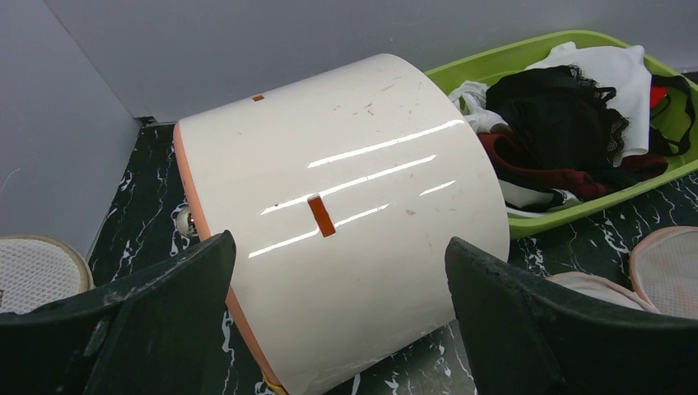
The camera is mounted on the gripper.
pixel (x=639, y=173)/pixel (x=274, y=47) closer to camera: pixel (x=639, y=173)
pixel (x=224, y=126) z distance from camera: 8.8 inches
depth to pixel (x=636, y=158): 17.3 inches
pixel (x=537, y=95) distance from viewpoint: 17.4 inches
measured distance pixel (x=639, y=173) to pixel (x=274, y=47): 20.6 inches
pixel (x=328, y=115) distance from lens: 8.7 inches
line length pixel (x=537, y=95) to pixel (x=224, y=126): 15.6 inches
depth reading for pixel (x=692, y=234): 15.9 inches
